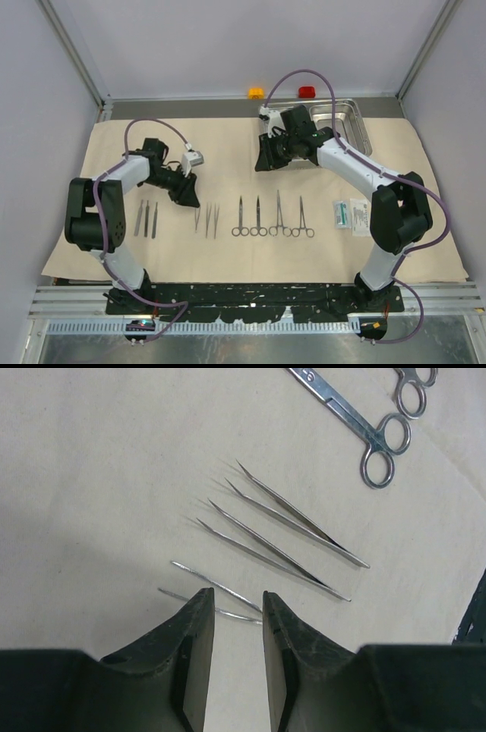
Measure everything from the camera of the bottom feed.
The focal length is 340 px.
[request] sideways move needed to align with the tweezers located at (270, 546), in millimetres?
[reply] From here, 18 millimetres right.
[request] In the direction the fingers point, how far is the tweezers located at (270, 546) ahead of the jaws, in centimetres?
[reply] Around 4.6 centimetres to go.
